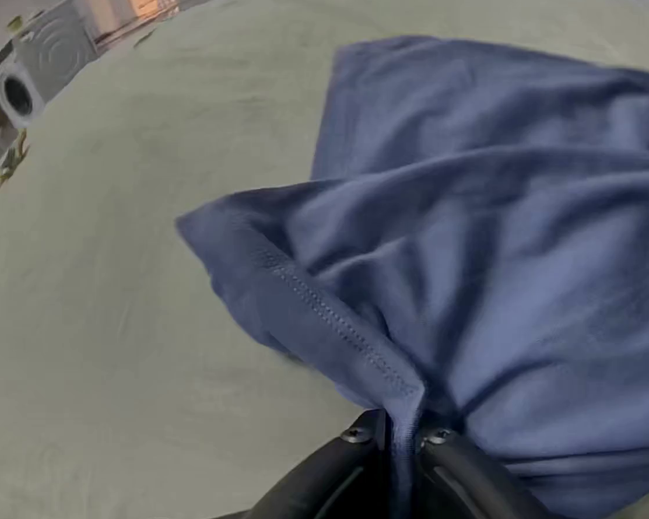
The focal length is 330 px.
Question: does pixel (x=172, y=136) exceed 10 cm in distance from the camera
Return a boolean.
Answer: True

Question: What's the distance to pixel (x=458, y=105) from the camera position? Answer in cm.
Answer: Roughly 16 cm

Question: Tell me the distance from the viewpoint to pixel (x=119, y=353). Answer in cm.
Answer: Roughly 13 cm

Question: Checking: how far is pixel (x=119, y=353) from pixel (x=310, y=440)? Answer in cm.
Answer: Roughly 10 cm

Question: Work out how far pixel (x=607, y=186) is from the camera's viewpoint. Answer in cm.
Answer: Roughly 10 cm

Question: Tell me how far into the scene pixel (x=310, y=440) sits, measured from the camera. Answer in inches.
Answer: Roughly 4 in

